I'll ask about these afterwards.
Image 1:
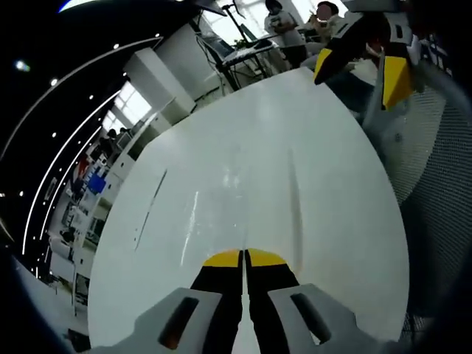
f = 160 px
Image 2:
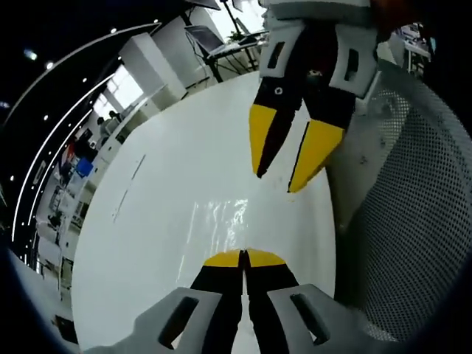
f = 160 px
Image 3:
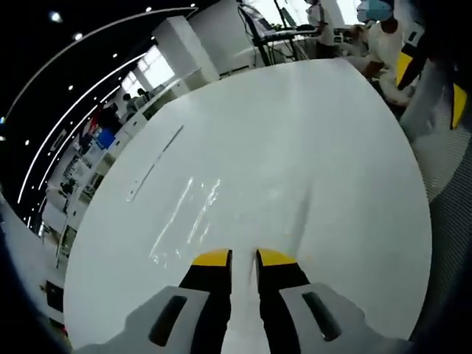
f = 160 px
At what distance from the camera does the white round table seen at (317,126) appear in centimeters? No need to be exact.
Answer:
Approximately 24cm.
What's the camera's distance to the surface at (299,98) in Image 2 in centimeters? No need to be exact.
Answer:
Approximately 9cm.
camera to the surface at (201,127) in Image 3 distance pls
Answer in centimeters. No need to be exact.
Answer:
Approximately 41cm.
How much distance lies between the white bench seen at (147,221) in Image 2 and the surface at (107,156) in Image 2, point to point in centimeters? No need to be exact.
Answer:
Approximately 225cm.
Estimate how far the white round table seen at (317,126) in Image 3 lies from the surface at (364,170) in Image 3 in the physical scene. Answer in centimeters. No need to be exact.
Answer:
Approximately 12cm.
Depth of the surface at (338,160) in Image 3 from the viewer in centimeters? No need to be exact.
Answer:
Approximately 18cm.
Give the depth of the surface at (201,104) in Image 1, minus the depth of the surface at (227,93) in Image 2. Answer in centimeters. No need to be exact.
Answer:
358cm.
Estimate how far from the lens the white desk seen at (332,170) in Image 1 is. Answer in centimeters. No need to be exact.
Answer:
Approximately 21cm.
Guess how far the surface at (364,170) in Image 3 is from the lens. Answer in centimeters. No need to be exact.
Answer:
Approximately 15cm.
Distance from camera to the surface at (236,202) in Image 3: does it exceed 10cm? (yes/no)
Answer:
Yes.
